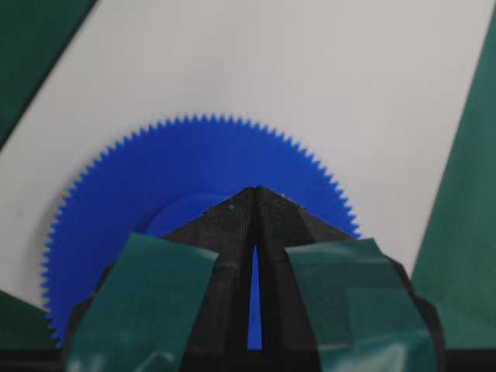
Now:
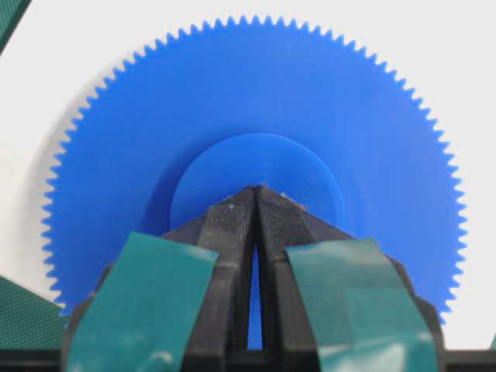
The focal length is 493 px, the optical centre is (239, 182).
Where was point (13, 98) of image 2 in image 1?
[22, 191]
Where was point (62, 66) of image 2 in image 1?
[57, 167]
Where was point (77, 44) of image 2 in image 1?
[68, 152]
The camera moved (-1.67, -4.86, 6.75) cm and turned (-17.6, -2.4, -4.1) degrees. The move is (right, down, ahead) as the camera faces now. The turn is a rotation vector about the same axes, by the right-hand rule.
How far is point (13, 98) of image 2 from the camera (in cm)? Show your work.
Match in image 1: (22, 191)
Lens distortion: small
With the camera's turn undone = (22, 191) rotated by (17.6, 2.4, 4.1) degrees = (42, 21)
Shift in y = 21 − 98 = -77 px
Pixels from centre = 21 − 182 = -161 px
Depth = (focal length × move down − pixels from centre × move ahead) ÷ shift = (493 × (-4.86) − (-161) × 6.75) ÷ (-77) = (-2395.98 − (-1086.75)) ÷ (-77) = -1309.23 ÷ (-77) = 17.0 cm
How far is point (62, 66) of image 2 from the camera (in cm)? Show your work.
Match in image 1: (57, 167)
Lens distortion: small
With the camera's turn undone = (57, 167) rotated by (17.6, 2.4, 4.1) degrees = (77, -3)
Shift in y = -3 − 66 = -69 px
Pixels from centre = -3 − 182 = -185 px
Depth = (focal length × move down − pixels from centre × move ahead) ÷ shift = (493 × (-4.86) − (-185) × 6.75) ÷ (-69) = (-2395.98 − (-1248.75)) ÷ (-69) = -1147.23 ÷ (-69) = 16.6 cm
